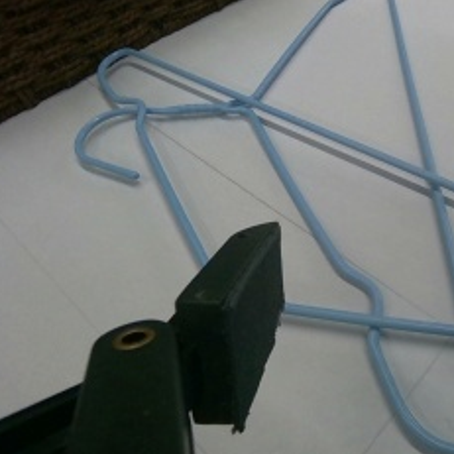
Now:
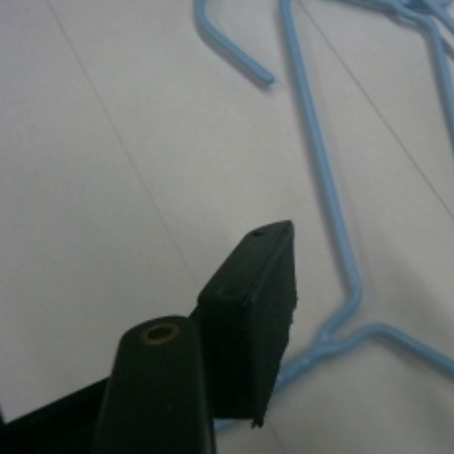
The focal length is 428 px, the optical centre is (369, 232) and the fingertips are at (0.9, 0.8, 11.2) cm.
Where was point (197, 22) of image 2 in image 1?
[79, 159]
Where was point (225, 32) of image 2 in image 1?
[100, 158]
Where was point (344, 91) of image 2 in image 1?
[194, 168]
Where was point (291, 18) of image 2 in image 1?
[149, 137]
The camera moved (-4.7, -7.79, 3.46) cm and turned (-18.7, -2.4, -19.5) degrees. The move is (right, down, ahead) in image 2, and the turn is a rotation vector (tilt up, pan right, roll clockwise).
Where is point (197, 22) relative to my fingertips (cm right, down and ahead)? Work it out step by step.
Match in image 1: (79, 159)
Lens distortion: small
Corrected for the turn = (79, 159) rotated by (18.7, 2.4, 19.5) degrees = (132, -101)
Shift in y = -101 - 22 = -123 px
Pixels from centre = -101 - 232 = -333 px
Depth = (focal length · move down - pixels from centre · move ahead) / shift = (428 · (-7.79) - (-333) · 3.46) / (-123) = (-3334.12 - (-1152.18)) / (-123) = -2181.94 / (-123) = 17.7 cm
Right of the camera = (x - centre x) · depth / focal length = (197 - 369) · 17.7 / 428 = -7.1 cm
Down from the camera = (y - centre y) · depth / focal length = (22 - 232) · 17.7 / 428 = -8.7 cm
From the fingertips = (right, down, depth) - fingertips = (-7.1, -8.7, 17.7) - (0.9, 0.8, 11.2) = (-8.0, -9.5, 6.5) cm
Between the fingers? no
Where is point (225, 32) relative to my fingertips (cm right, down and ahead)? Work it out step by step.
Match in image 1: (100, 158)
Lens distortion: small
Corrected for the turn = (100, 158) rotated by (18.7, 2.4, 19.5) degrees = (155, -94)
Shift in y = -94 - 32 = -126 px
Pixels from centre = -94 - 232 = -326 px
Depth = (focal length · move down - pixels from centre · move ahead) / shift = (428 · (-7.79) - (-326) · 3.46) / (-126) = (-3334.12 - (-1127.96)) / (-126) = -2206.16 / (-126) = 17.5 cm
Right of the camera ≈ -6.0 cm
Down from the camera ≈ -8.3 cm
From the fingertips = (right, down, depth) - fingertips = (-6.0, -8.3, 17.5) - (0.9, 0.8, 11.2) = (-6.9, -9.1, 6.3) cm
Between the fingers? no
